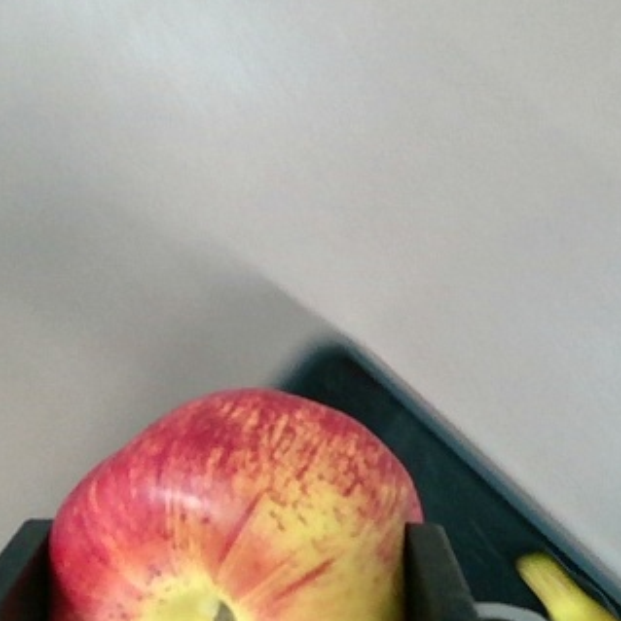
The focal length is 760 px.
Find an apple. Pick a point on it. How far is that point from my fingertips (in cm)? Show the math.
Where the fingertips would meet: at (231, 577), depth ≈ 16.4 cm
Apple: at (226, 551), depth ≈ 12.5 cm
Forward = object depth − fingertip depth = 12.5 − 16.4 = -3.9 cm
Right of the fingertips ≈ 0.2 cm
Down from the fingertips ≈ -1.9 cm
Total distance = √(forward² + right² + down²) = √((-3.9)² + 0.2² + (-1.9)²) = 4.3 cm
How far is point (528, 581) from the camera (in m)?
0.367
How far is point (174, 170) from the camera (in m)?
0.406
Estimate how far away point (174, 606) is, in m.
0.130
